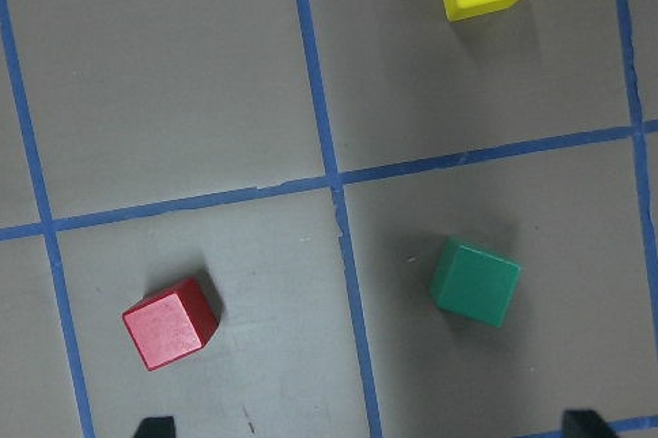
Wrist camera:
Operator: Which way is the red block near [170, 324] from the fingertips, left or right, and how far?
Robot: 121 mm left
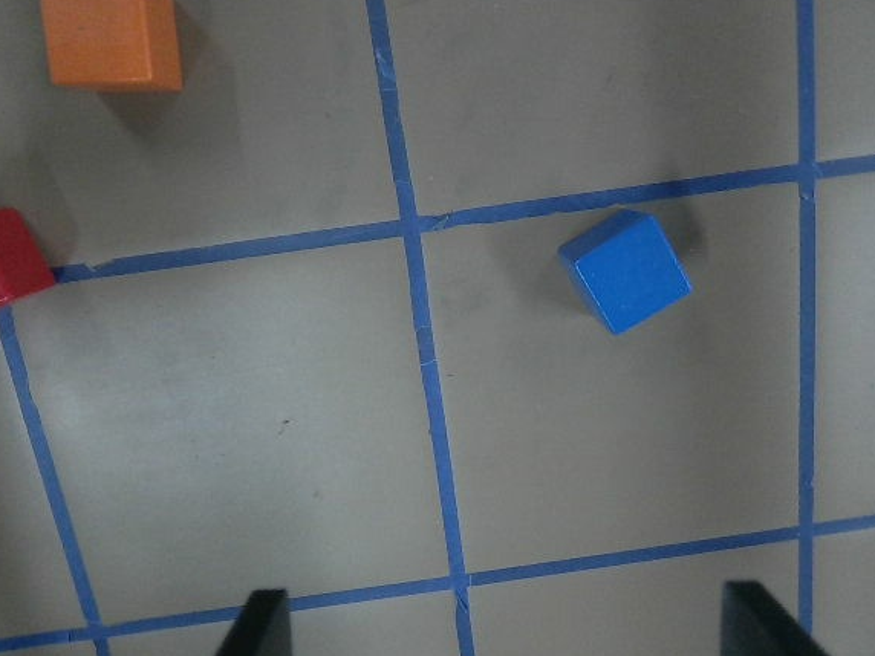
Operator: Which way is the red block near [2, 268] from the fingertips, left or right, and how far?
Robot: 247 mm left
